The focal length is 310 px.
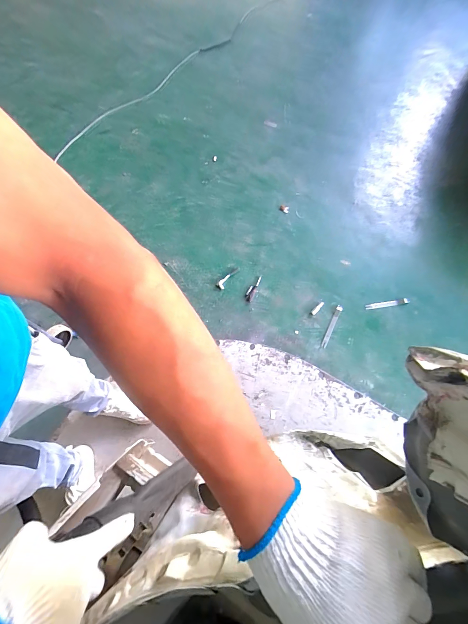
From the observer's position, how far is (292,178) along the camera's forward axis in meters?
1.685

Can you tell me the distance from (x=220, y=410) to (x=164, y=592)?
33.1cm

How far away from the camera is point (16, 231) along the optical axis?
15.2 cm

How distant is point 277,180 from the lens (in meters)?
1.698

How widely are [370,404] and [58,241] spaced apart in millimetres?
1214

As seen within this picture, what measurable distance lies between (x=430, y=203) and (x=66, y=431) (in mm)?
2082

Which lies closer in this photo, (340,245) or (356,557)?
(356,557)

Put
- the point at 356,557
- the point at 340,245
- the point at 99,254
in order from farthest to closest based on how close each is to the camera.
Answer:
the point at 340,245, the point at 356,557, the point at 99,254

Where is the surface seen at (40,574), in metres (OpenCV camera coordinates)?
(-0.176, 0.238, 0.279)

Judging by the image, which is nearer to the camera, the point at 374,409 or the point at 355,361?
the point at 374,409

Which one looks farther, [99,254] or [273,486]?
[273,486]

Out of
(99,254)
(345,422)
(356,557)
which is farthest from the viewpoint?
(345,422)

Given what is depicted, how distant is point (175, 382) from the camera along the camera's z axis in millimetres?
195

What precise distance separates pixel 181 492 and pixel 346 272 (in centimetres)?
129.7

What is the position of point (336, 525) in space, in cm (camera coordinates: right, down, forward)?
(7.5, 15.6, 22.4)

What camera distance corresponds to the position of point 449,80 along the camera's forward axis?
75.66 inches

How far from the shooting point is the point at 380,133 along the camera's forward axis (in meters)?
1.820

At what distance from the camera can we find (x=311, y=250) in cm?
158.5

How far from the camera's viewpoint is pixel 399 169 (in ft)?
5.830

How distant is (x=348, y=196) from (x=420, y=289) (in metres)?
0.618

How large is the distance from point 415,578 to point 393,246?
5.410 ft

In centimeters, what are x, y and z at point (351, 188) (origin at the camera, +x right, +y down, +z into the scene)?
(64.8, -68.0, 169.1)

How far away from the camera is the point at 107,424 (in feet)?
3.908
